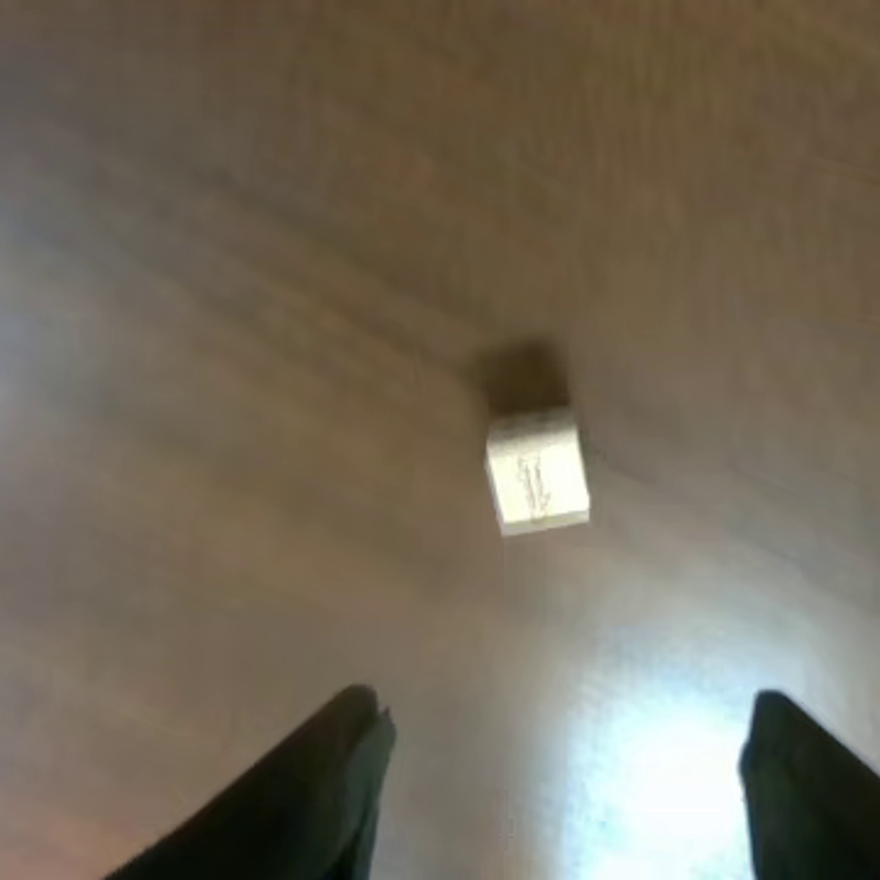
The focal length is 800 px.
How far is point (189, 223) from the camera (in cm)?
26.9
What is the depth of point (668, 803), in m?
0.331
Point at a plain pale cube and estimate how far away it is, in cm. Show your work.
Location: (531, 443)
Edges: (489, 481), (583, 464)
Span in the image = √((583 - 489)² + (481 - 464)²) = 96 px
Actual span ≈ 3.1 cm
Distance = focal length × actual span / span in the image = 800 × 3.1 / 96 = 25.8 cm
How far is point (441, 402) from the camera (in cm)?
28.6
